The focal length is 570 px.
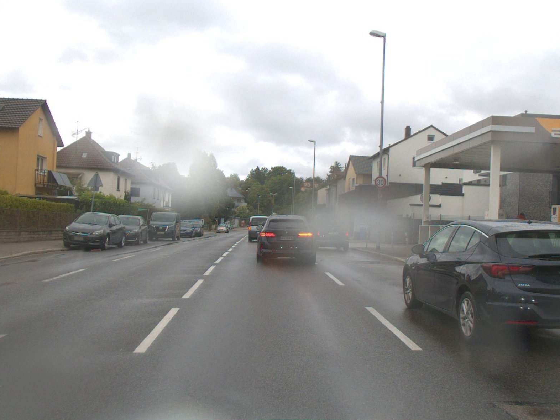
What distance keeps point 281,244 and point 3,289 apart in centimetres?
819

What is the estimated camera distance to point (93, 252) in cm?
2203

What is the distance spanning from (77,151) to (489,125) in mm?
51542

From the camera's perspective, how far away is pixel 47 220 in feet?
94.7

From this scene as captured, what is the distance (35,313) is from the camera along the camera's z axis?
858 centimetres

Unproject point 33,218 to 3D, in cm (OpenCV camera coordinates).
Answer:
(-1155, 38, 2686)

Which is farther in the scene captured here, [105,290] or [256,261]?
[256,261]

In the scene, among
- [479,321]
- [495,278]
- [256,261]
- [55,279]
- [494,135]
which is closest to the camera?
[495,278]

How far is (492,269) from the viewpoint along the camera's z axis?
20.8 ft

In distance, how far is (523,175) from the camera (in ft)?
124

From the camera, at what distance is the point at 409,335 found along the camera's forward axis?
7.17 meters

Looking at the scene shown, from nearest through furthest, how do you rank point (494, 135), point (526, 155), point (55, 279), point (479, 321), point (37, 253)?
point (479, 321) → point (55, 279) → point (37, 253) → point (494, 135) → point (526, 155)

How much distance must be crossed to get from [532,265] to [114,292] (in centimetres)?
750

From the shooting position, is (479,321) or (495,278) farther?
(479,321)

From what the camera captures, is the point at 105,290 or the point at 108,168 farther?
the point at 108,168

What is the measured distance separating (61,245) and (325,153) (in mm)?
12960

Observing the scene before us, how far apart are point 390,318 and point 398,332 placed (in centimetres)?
107

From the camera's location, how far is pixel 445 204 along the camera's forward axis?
133 ft

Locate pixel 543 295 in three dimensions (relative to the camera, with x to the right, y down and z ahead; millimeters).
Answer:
(2751, 857, 6024)

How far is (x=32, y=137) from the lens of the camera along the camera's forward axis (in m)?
41.5

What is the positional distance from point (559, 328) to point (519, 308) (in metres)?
0.49

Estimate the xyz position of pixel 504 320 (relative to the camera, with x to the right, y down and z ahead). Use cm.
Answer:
(237, 111, 607)

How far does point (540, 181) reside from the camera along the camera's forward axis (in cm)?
3772
